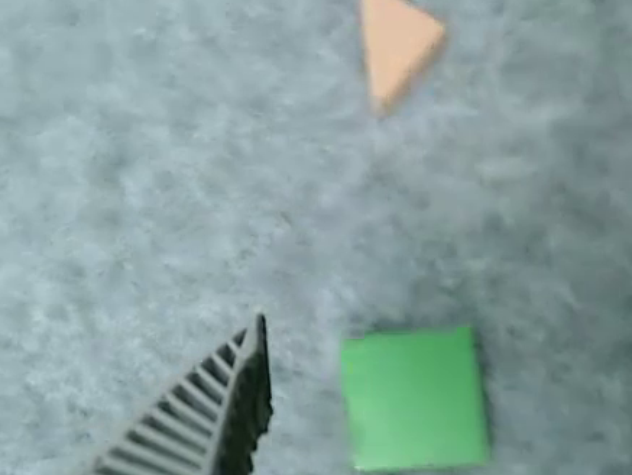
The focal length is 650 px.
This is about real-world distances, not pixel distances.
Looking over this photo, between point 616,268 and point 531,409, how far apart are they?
4.2cm

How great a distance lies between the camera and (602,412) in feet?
0.532

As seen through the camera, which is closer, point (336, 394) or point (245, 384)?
point (245, 384)

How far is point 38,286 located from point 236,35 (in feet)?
0.326

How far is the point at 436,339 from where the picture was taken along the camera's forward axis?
6.55 inches

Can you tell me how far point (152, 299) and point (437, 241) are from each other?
3.38 inches

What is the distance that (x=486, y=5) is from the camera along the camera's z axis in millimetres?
184

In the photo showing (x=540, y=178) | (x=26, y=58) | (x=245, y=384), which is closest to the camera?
(x=245, y=384)

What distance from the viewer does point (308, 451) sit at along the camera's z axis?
179 millimetres

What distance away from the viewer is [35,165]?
214mm

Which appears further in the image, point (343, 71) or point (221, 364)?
point (343, 71)

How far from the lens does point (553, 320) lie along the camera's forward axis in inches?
6.63

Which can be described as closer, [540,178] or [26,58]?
[540,178]

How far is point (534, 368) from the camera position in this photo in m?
0.167

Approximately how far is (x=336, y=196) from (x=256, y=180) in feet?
0.082

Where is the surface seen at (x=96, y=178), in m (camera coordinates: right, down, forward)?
(-0.069, -0.018, 0.208)

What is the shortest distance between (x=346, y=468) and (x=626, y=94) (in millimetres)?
124

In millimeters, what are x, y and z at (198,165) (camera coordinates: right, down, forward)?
(-36, -22, 201)

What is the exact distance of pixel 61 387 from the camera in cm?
20.0

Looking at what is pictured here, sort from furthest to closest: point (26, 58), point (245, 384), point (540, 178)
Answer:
point (26, 58) > point (540, 178) > point (245, 384)

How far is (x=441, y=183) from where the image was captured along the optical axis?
182 mm

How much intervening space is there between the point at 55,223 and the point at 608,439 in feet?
0.561

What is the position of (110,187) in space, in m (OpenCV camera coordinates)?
(-0.064, -0.015, 0.207)
